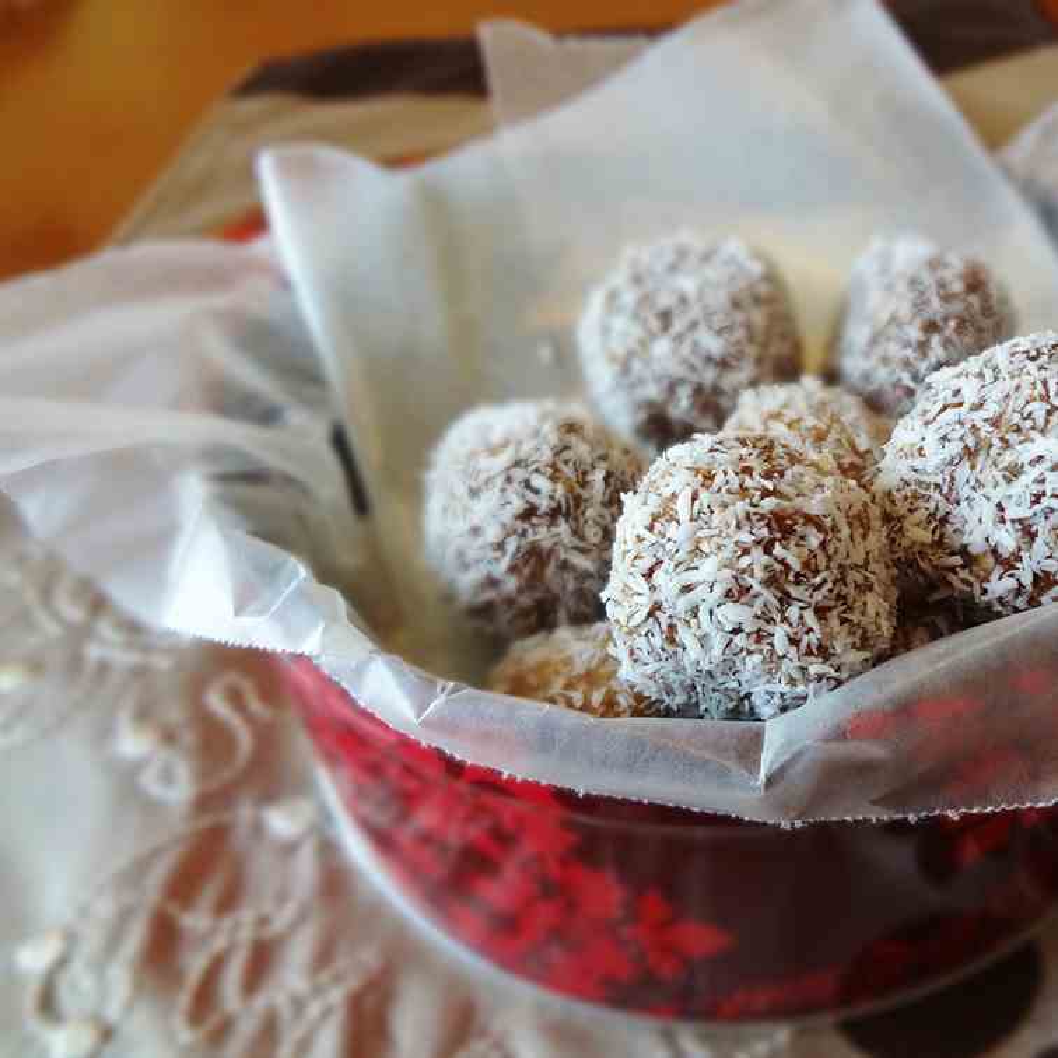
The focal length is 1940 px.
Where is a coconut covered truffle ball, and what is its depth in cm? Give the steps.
Position in the image: (746, 580)
Endpoints: (603, 594), (892, 566)
Size in the image = sqrt((892 - 603)**2 + (594 - 566)**2) = 290 px
Real size ~ 3.3 cm
Depth = focal length * real size / size in the image = 1940 * 3.3 / 290 = 22.1 cm
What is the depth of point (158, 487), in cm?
28.9
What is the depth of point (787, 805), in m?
0.22
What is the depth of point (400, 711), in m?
0.23
